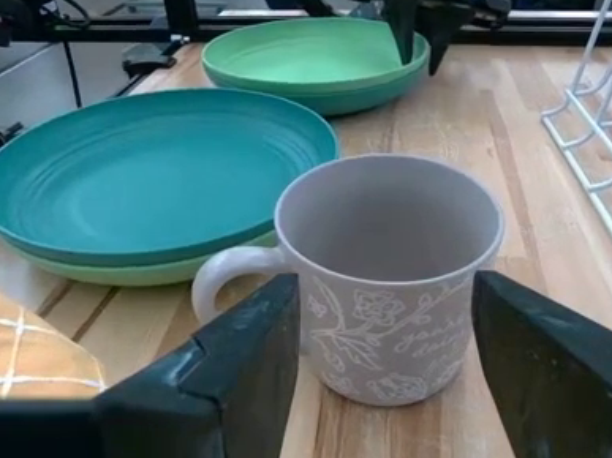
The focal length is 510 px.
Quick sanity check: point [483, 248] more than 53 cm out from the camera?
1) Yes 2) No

2

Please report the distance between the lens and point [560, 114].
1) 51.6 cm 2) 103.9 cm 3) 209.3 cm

1

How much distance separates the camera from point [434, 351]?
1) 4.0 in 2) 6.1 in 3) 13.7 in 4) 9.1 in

4

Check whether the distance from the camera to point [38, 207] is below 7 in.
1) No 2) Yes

1

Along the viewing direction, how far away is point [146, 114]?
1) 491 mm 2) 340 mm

1

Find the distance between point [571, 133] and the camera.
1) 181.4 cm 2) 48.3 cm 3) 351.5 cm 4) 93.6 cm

2

